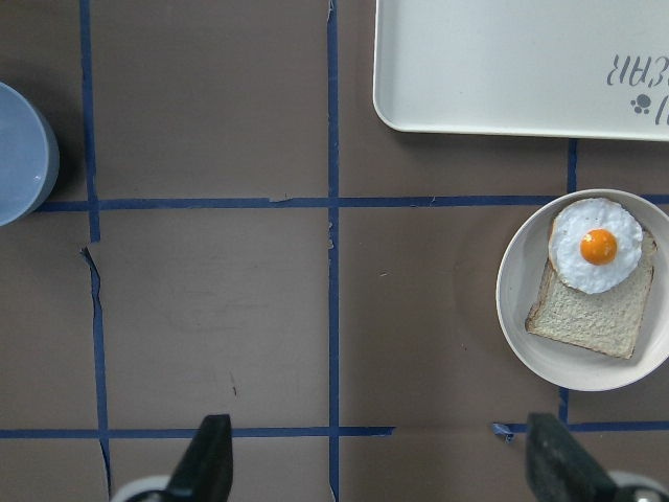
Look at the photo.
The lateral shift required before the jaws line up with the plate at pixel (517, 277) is 7 in right.
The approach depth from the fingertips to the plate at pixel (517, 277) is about 13 in.
